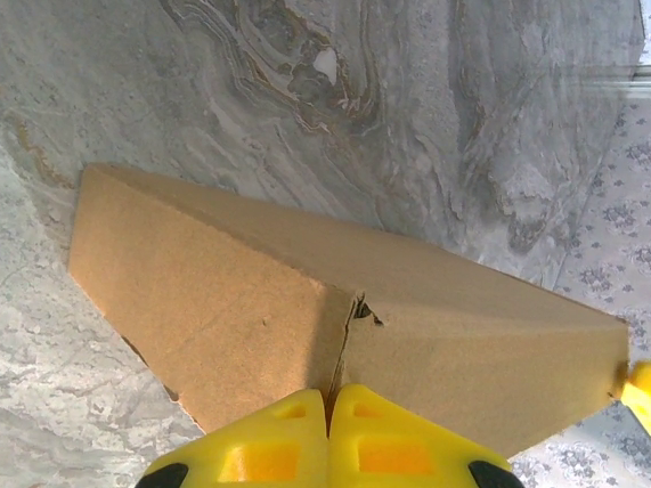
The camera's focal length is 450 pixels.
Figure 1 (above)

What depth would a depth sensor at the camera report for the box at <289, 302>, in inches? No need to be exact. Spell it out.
Four inches.
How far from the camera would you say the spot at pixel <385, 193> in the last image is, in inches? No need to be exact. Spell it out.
Fourteen inches.
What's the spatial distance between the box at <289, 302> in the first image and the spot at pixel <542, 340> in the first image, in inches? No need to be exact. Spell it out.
Four inches.
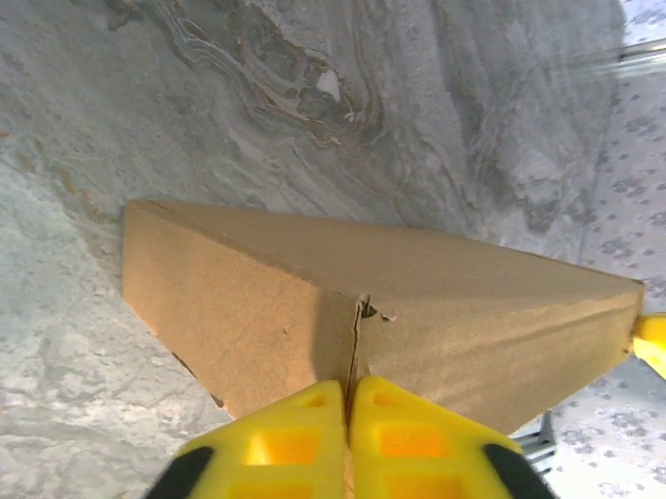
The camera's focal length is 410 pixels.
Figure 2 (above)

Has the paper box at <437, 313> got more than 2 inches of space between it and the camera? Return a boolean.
True
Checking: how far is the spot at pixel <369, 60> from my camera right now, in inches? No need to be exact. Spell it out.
Twelve inches.
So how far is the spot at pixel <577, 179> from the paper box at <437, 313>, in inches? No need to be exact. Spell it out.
Twenty-five inches.
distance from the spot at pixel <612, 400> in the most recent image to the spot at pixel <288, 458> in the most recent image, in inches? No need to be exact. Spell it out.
Thirty-two inches.
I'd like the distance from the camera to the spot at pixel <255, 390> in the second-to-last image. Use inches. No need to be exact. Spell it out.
Four inches.
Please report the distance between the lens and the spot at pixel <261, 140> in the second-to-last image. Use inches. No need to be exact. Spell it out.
Ten inches.
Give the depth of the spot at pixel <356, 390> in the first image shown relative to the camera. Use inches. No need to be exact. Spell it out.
Three inches.
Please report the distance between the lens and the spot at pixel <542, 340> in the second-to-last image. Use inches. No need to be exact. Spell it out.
Six inches.
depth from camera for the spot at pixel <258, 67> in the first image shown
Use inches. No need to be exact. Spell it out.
Nine inches.
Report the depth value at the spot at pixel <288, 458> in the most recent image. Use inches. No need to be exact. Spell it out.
Three inches.
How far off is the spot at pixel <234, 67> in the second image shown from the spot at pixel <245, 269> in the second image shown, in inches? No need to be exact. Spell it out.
Six inches.
